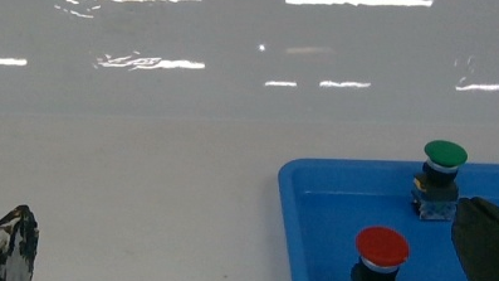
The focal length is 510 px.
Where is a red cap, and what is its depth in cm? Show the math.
Position in the image: (383, 246)
Edges: (356, 246), (407, 246)
Apparent span = 407 - 356 = 51 px
True span ≈ 3.8 cm
Distance = focal length × true span / apparent span = 510 × 3.8 / 51 = 38.0 cm
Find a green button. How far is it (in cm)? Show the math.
Position in the image: (448, 154)
Edges: (426, 153), (466, 153)
Apparent span = 466 - 426 = 40 px
True span ≈ 3.8 cm
Distance = focal length × true span / apparent span = 510 × 3.8 / 40 = 48.5 cm
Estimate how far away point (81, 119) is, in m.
0.705
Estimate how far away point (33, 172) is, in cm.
59.2
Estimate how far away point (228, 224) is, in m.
0.513
